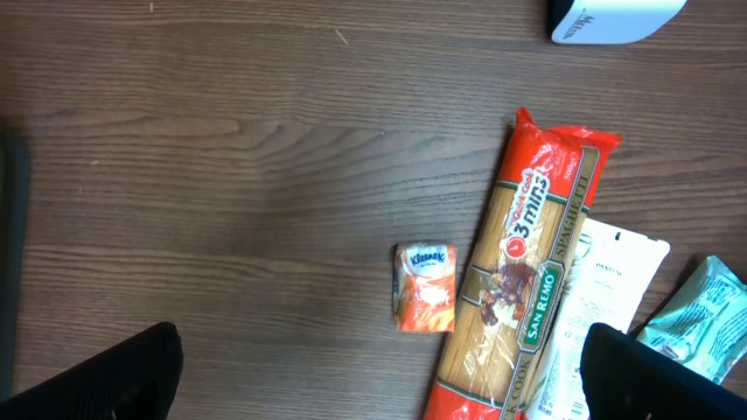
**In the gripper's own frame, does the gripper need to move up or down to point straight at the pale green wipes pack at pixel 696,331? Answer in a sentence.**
In gripper coordinates, the vertical direction toward the pale green wipes pack at pixel 696,331 is down.

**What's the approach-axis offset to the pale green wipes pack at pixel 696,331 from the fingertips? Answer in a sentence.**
Along the gripper's pointing direction, the pale green wipes pack at pixel 696,331 lies ahead of the fingertips by 17.9 cm.

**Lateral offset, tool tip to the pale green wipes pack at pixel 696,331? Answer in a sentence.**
Seen from the wrist camera, the pale green wipes pack at pixel 696,331 is offset from the fingertips by 28.2 cm right.

